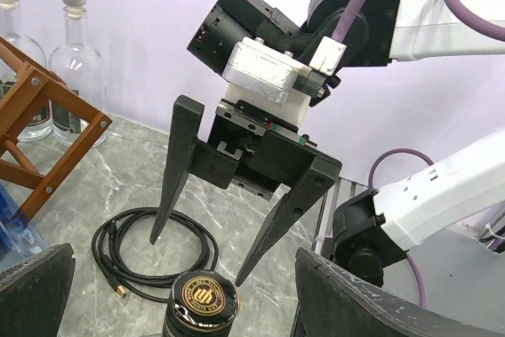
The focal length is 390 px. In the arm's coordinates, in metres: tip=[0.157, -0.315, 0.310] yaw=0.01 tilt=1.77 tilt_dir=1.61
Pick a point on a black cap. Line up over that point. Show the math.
Black cap: at (204, 297)
Going straight down, the gripper lands at: (178, 280)
Error right in the picture ~ 0.010 m
Error up in the picture ~ -0.007 m
Picture right, in the arm's axes = (cos(yaw), sin(yaw)) = (cos(0.01), sin(0.01)) = (1.000, 0.010)
Picture up, in the arm's axes = (-sin(yaw), cos(yaw)) = (-0.010, 1.000)
Move = error right * picture right + error up * picture up = 0.010 * (1.000, 0.010) + (-0.007) * (-0.010, 1.000) = (0.010, -0.007) m
Target = tip + move = (0.157, -0.315) + (0.010, -0.007) = (0.167, -0.322) m
Length of the move = sqrt(0.010**2 + (-0.007)**2) = 0.012 m
Lined up before moving (within 0.02 m)? 0.012 < 0.02, so yes
